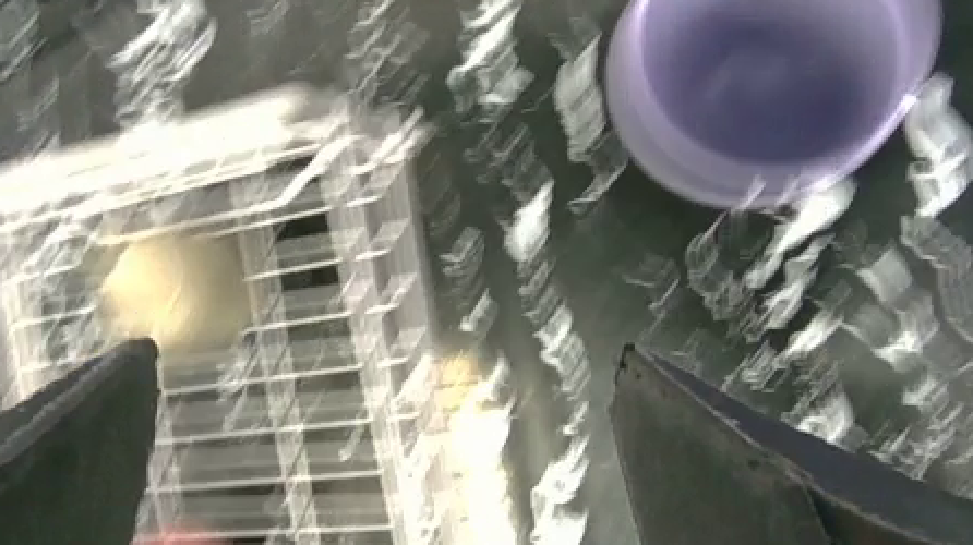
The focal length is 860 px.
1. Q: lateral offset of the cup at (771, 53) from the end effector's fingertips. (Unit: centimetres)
right: 17.0 centimetres
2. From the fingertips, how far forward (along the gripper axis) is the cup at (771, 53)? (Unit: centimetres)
22.7 centimetres
